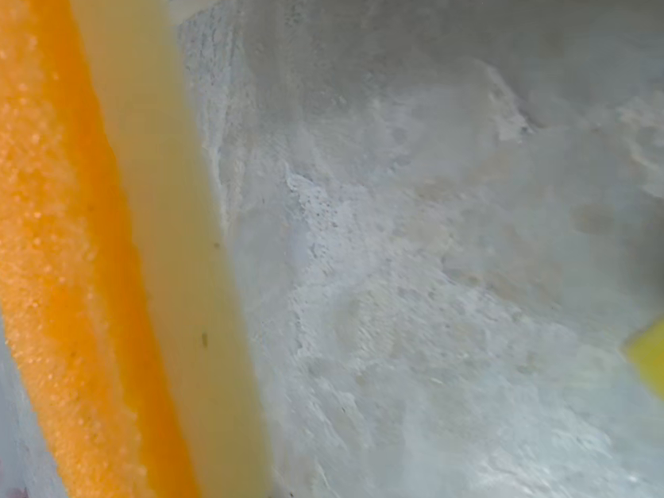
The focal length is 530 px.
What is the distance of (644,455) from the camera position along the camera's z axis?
0.569 ft

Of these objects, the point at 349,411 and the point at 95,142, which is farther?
the point at 349,411

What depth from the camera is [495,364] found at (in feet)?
0.63

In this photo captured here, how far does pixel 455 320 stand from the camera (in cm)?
19.5

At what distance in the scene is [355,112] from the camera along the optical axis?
0.653ft

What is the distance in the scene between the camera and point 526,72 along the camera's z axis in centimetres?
16.8

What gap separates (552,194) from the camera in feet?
0.56

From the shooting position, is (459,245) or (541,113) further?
(459,245)

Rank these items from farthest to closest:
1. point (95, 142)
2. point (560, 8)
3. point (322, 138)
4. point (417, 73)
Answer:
1. point (322, 138)
2. point (417, 73)
3. point (560, 8)
4. point (95, 142)

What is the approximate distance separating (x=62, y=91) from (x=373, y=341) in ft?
0.56

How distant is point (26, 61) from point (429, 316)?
163 millimetres

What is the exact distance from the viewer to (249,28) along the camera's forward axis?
21.7cm

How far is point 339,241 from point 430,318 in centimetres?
4.3

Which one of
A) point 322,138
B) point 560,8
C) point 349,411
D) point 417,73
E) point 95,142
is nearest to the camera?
point 95,142

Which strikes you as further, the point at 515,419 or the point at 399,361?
the point at 399,361

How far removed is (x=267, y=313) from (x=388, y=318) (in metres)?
0.06

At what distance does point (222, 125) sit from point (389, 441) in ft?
0.47

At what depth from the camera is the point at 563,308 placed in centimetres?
17.6

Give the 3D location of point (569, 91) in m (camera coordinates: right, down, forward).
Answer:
(0.060, -0.039, 0.163)

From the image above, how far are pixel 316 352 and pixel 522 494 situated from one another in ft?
0.28

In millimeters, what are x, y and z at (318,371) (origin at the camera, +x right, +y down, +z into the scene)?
(-8, 50, 235)

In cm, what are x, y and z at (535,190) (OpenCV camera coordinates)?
(5.5, -1.6, 17.4)

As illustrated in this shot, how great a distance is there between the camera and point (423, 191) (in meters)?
0.19
